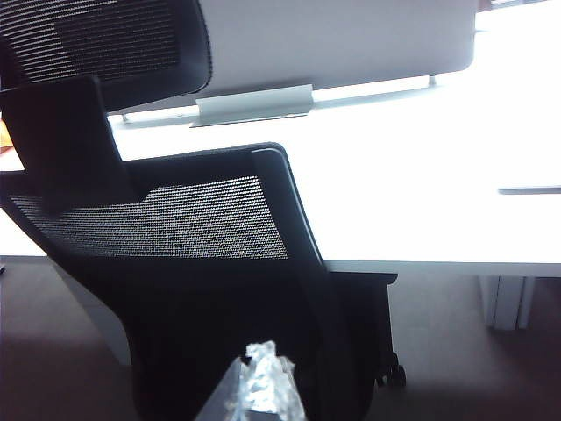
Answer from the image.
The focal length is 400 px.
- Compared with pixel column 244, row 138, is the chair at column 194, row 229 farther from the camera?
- No
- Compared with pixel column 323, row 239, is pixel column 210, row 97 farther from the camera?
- Yes
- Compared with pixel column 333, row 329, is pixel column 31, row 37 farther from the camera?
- No
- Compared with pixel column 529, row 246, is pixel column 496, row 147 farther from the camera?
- Yes
